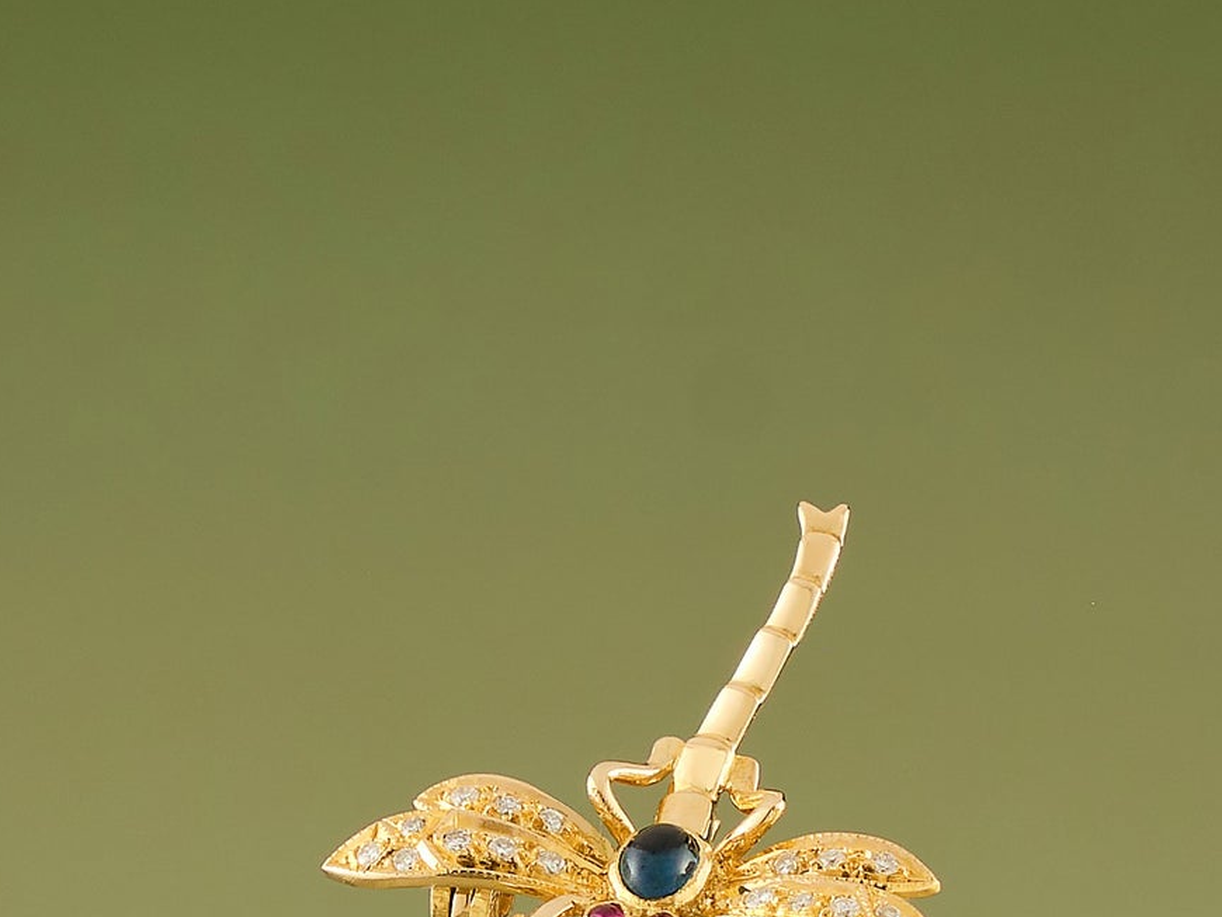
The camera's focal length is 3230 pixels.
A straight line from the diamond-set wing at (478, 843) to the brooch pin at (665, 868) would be 10 millimeters long.
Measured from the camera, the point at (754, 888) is 167 millimeters away.
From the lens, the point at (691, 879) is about 166 millimeters away.
